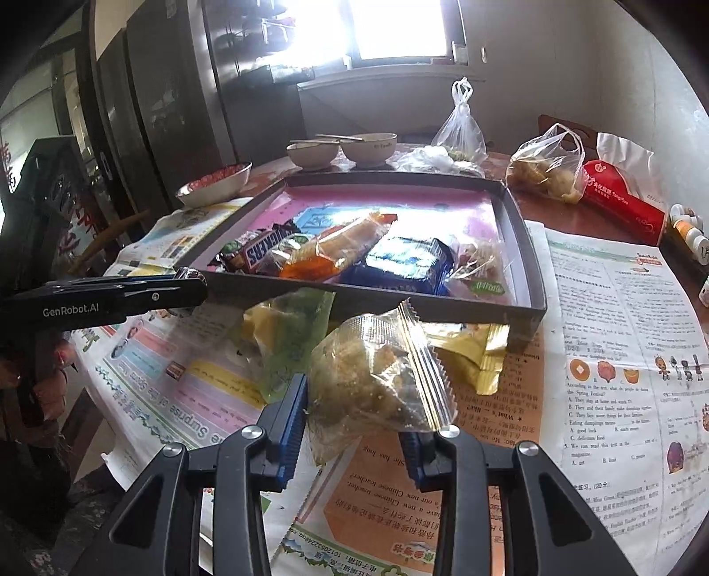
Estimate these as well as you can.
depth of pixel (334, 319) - 18.7 centimetres
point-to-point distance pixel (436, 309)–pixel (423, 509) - 10.8 centimetres
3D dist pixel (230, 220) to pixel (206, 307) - 11.5 centimetres
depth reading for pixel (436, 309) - 14.9 centimetres
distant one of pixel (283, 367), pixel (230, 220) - pixel (230, 220)
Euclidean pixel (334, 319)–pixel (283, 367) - 4.9 centimetres
